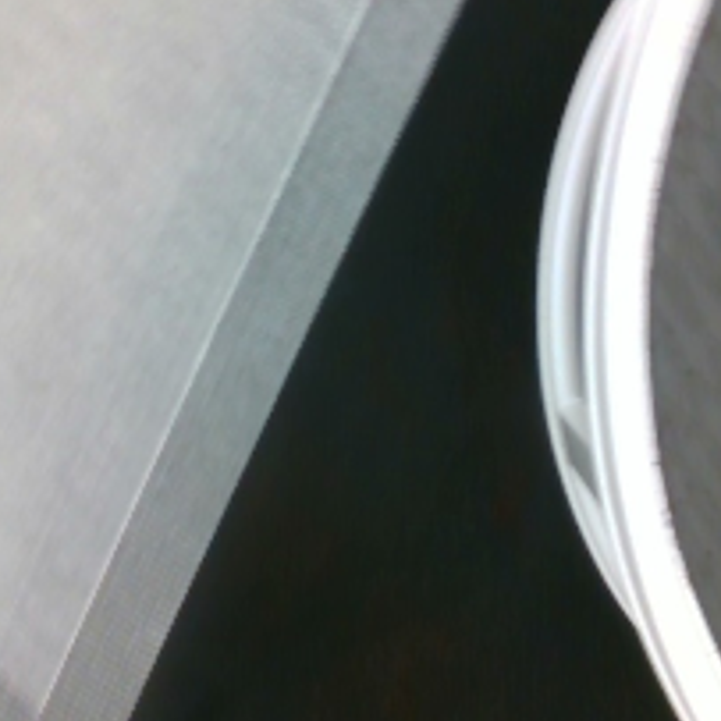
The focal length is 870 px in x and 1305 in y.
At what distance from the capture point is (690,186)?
0.290 metres

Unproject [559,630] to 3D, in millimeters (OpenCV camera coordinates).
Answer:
(107, 97, 469)

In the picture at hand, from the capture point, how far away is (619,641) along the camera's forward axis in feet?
1.532

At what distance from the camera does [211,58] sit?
1.576 feet

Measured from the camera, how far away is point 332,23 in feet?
1.555

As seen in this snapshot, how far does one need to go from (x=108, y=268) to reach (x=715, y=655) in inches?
13.32

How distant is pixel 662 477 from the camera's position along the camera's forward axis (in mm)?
292

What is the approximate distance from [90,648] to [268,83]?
230mm

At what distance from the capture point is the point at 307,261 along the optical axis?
477 mm

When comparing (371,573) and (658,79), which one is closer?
(658,79)

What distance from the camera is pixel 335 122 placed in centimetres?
47.5

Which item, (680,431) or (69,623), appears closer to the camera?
(680,431)

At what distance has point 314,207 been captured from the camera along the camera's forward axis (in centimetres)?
47.7

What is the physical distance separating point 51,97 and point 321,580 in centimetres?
23.1

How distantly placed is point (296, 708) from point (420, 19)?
10.20 inches

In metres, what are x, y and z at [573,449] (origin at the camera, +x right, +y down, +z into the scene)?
(0.101, 0.028, 0.411)

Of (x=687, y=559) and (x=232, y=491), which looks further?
(x=232, y=491)
